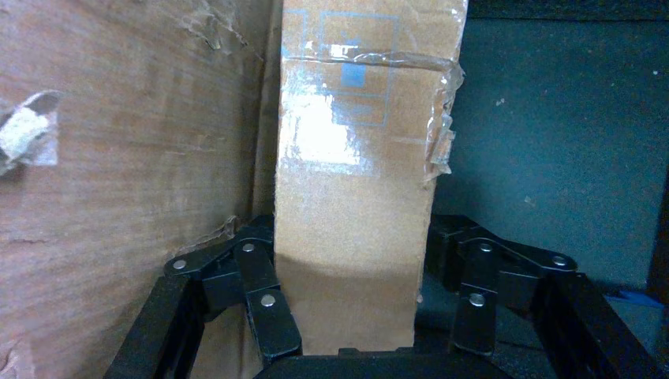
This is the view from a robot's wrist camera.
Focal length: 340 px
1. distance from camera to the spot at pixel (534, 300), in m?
0.114
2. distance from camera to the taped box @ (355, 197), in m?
0.119
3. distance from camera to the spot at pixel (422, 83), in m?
0.111
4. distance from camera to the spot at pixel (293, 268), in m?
0.125
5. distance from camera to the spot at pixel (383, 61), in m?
0.111
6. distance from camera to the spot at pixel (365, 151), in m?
0.116
